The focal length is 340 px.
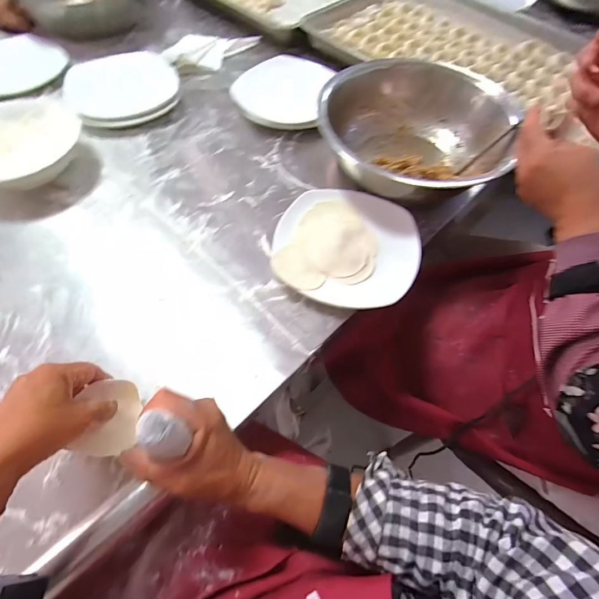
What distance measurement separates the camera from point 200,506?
367 mm

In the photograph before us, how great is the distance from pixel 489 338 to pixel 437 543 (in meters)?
0.291

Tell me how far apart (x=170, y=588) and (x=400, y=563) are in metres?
0.218

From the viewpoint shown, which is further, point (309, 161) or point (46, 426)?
point (309, 161)

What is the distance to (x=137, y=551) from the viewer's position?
381 millimetres

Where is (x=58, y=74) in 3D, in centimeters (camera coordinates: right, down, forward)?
(-46.0, -42.9, 65.4)

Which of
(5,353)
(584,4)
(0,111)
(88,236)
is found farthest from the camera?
(584,4)

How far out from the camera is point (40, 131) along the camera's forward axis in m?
0.513

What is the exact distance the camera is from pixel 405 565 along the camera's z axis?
26.2 cm

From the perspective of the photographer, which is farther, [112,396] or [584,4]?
[584,4]

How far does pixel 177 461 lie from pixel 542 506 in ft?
1.646

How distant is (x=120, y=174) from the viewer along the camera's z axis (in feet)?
1.709

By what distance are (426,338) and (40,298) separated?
0.517 m

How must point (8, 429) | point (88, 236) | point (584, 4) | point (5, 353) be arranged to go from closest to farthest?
point (8, 429) < point (5, 353) < point (88, 236) < point (584, 4)

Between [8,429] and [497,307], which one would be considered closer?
[8,429]

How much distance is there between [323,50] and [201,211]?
18.72 inches

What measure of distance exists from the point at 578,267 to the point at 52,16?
3.224 ft

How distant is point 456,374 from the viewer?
486mm

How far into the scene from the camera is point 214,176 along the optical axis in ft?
1.728

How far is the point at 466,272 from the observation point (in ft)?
1.787

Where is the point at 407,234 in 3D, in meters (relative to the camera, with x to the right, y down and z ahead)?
(0.144, -0.087, 0.458)

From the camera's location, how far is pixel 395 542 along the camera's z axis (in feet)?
0.869

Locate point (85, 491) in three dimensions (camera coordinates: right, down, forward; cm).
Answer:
(-20.9, 18.7, 33.4)
